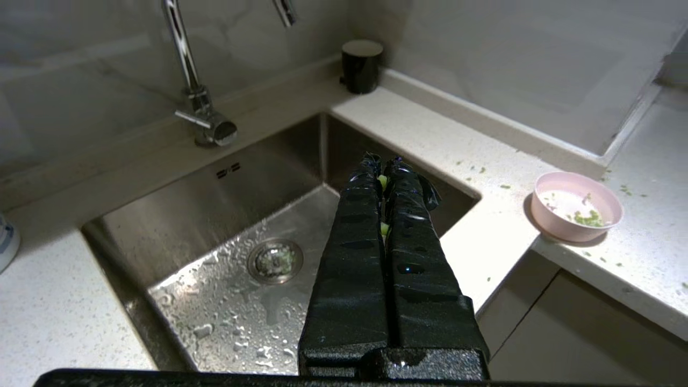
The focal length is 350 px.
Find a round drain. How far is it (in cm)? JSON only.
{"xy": [276, 257], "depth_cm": 73.5}
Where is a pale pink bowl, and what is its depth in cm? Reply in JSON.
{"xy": [570, 181], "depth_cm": 55.5}
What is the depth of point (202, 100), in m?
0.593
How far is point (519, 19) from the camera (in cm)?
57.5
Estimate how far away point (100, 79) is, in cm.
54.0
